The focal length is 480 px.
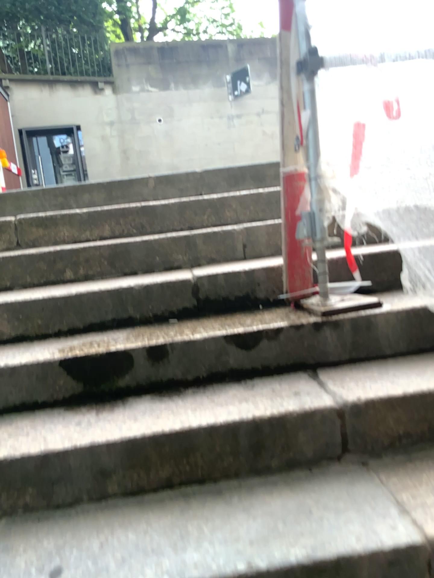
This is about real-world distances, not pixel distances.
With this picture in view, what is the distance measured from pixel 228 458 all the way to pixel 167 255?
1.04 metres

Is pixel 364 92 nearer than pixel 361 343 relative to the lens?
Yes

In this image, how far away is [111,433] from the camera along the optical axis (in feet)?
4.36

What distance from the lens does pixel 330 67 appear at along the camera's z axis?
1.60 meters

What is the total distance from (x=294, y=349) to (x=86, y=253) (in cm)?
106

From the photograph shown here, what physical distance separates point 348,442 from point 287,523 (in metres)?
0.36

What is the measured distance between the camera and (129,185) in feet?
8.70

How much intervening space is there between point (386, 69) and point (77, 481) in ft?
4.63

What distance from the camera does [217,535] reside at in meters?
1.09

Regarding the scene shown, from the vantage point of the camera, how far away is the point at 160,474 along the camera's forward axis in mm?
1325

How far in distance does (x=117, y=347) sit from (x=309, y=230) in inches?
33.1

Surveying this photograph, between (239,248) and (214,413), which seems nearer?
(214,413)

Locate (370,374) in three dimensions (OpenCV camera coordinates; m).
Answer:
(0.48, 0.29, 1.49)

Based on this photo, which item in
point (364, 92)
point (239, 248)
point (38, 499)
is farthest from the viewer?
point (239, 248)

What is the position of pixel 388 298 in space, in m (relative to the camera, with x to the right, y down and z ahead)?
(0.66, 0.06, 1.82)

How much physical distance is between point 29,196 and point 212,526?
2187 millimetres

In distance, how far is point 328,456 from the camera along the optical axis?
1.37 m

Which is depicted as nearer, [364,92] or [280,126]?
[364,92]

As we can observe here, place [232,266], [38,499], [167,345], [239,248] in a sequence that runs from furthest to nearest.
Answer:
[239,248]
[232,266]
[167,345]
[38,499]

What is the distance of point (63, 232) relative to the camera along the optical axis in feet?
7.57

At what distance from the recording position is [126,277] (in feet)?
6.43

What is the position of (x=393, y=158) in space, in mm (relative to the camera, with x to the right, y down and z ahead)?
(496, -349, 1336)

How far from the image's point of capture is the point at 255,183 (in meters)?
2.63
